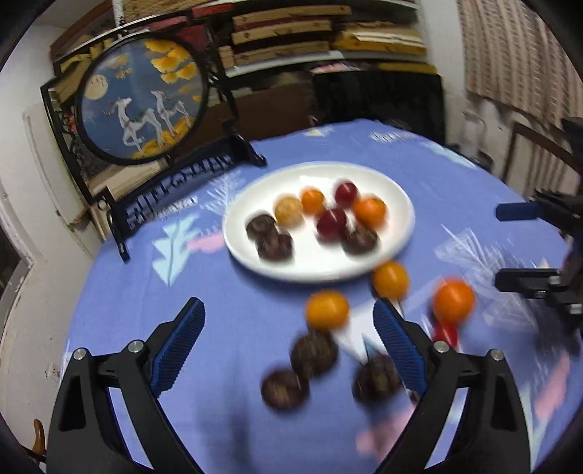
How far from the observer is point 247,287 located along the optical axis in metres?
0.253

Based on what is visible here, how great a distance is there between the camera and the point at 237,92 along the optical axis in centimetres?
101.7

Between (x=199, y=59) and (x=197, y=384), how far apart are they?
580 mm

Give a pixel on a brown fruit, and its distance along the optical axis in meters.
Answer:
(313, 352), 0.162 meters

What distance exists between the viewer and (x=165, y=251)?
1.114ft

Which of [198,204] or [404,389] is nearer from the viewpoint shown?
[404,389]

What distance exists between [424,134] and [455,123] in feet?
0.862

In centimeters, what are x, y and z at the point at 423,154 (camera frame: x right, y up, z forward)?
(29.9, 18.8, 40.6)

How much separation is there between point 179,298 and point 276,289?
130 mm

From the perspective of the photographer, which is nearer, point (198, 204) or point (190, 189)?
point (198, 204)

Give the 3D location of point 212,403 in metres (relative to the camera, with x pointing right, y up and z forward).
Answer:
(-0.070, -0.149, 0.156)

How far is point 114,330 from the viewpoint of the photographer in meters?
0.229

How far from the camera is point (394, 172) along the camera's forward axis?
14.92 inches

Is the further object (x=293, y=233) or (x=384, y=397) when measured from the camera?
(x=293, y=233)

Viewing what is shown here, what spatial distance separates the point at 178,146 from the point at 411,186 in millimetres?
471

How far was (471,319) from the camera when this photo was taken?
159mm

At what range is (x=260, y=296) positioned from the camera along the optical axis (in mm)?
240

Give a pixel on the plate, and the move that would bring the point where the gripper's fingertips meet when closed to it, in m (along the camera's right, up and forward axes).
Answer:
[394, 204], offset (0.149, 0.084, 0.157)

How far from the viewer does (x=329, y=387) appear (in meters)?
0.156
